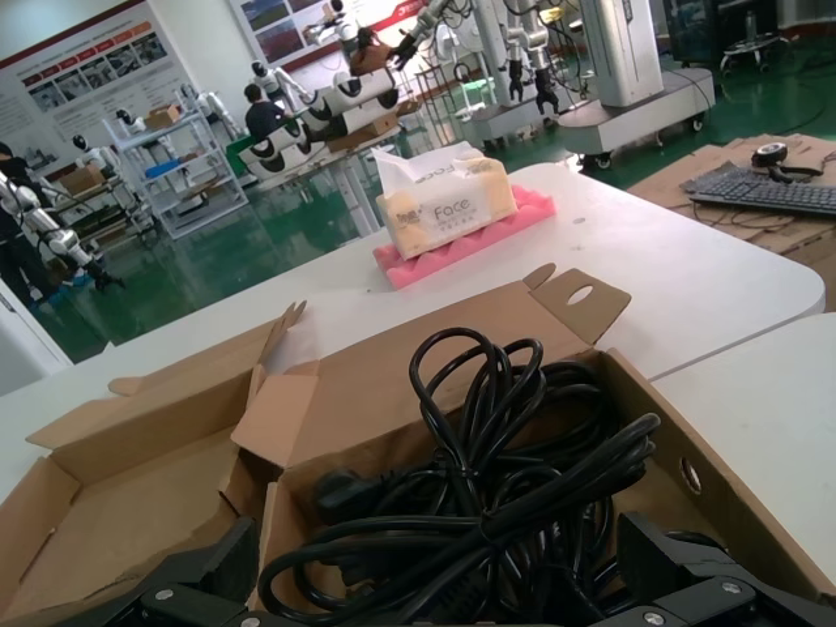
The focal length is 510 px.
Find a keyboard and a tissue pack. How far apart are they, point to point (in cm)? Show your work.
Keyboard: at (741, 188), depth ≈ 138.1 cm
Tissue pack: at (465, 195), depth ≈ 62.3 cm
Gap across the image ≈ 84.4 cm
Depth gap = 138.1 - 62.3 = 75.8 cm
Total distance = sqrt(gap across the image^2 + depth gap^2) = sqrt(84.4^2 + 75.8^2) = 113.4 cm
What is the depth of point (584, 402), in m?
0.329
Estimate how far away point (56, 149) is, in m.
5.854
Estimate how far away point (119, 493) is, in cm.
49.0
